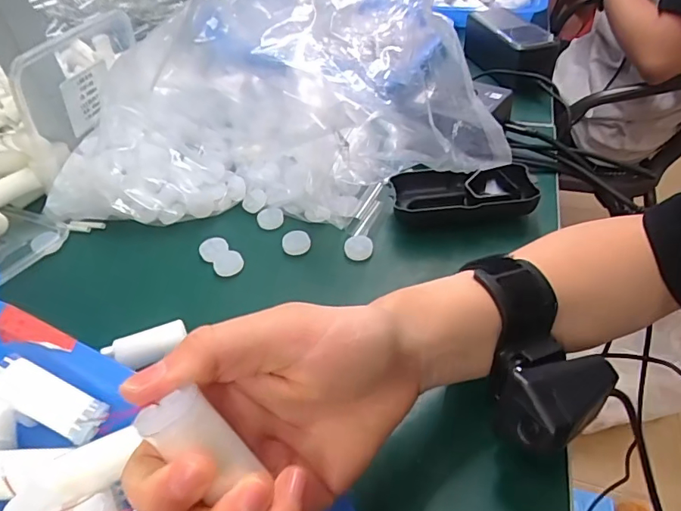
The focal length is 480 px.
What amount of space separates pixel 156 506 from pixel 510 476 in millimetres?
172

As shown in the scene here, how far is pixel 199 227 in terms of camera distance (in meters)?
0.398

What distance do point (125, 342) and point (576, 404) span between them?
0.826 feet

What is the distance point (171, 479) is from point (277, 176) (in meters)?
0.304

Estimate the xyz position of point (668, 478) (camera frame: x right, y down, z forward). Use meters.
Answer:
(0.626, 0.426, 0.908)

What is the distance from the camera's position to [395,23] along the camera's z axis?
315 millimetres

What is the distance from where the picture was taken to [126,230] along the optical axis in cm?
40.9

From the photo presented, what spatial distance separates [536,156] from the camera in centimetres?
43.0

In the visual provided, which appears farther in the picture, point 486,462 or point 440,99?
point 440,99

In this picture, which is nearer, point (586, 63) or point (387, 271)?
point (387, 271)

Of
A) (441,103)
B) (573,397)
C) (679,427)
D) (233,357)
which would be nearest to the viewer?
(233,357)

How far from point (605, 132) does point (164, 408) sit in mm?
982

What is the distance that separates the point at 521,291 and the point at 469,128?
150mm

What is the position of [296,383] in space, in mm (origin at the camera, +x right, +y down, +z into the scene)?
(-15, 45, 172)

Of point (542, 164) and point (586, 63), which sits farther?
point (586, 63)

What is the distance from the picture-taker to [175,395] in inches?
6.03

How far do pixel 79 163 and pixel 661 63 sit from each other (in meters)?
0.811

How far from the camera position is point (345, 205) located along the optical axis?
15.76 inches

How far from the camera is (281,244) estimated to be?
0.373 meters

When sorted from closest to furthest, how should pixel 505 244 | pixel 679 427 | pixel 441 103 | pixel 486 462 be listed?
pixel 486 462, pixel 441 103, pixel 505 244, pixel 679 427

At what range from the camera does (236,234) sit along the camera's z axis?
382 mm

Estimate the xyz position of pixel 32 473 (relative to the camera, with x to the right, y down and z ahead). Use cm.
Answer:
(-13.6, 9.6, 22.1)

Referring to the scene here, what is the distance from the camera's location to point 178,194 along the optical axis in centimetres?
40.7
